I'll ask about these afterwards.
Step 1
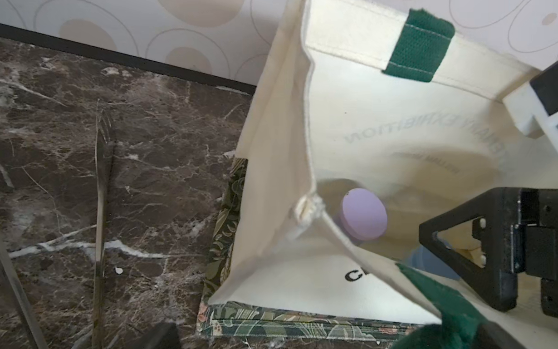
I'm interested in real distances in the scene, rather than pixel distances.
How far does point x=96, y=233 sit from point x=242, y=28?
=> 10.4 inches
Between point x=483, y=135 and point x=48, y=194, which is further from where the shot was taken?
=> point x=48, y=194
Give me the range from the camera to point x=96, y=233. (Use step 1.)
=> 11.0 inches
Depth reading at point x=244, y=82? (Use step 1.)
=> 17.8 inches
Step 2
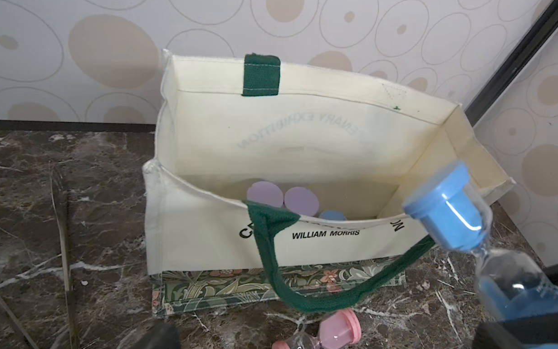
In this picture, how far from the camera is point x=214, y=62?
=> 11.1 inches
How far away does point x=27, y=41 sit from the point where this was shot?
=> 17.1 inches
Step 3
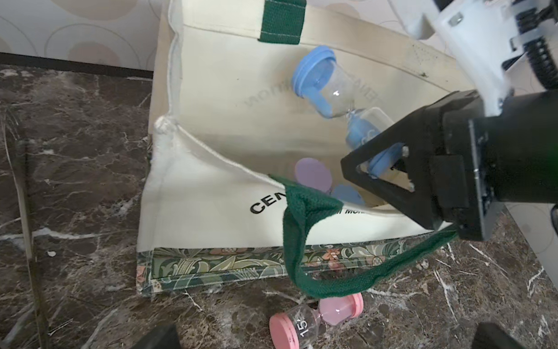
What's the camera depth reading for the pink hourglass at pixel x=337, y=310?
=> 13.1 inches
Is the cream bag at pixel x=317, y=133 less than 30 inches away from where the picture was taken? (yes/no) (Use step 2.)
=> yes
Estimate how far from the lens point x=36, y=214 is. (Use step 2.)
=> 15.9 inches
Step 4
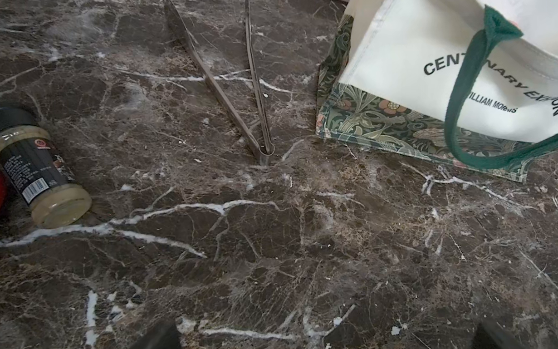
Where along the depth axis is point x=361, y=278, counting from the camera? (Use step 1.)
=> 7.4 inches
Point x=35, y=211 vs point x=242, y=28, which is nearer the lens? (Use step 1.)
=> point x=35, y=211
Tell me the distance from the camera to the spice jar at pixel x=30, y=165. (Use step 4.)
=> 11.1 inches
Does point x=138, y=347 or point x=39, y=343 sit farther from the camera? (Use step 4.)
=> point x=39, y=343
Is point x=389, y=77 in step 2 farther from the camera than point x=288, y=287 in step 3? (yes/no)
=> yes
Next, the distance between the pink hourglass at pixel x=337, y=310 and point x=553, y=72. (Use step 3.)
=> 11.1 inches
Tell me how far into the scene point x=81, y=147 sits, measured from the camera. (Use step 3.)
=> 14.6 inches
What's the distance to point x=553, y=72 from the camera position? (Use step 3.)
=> 5.3 inches
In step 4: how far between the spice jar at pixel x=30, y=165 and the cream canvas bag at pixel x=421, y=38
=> 13.7 inches
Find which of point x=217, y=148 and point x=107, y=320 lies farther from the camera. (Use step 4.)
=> point x=217, y=148
